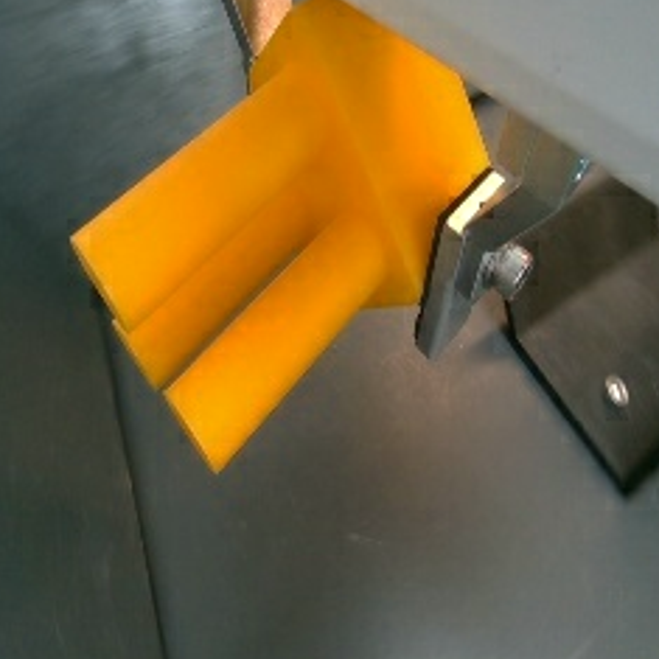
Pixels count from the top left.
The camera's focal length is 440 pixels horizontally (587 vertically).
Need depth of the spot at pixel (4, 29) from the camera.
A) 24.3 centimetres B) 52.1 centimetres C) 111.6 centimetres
A
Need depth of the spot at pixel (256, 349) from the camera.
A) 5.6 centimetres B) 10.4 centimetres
B
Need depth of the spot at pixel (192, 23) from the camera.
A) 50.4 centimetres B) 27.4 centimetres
B
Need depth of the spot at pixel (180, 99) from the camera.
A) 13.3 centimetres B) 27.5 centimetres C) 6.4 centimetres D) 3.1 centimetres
B
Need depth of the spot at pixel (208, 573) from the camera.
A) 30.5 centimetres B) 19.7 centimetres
B
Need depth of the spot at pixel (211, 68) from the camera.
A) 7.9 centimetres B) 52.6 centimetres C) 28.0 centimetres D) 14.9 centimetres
C
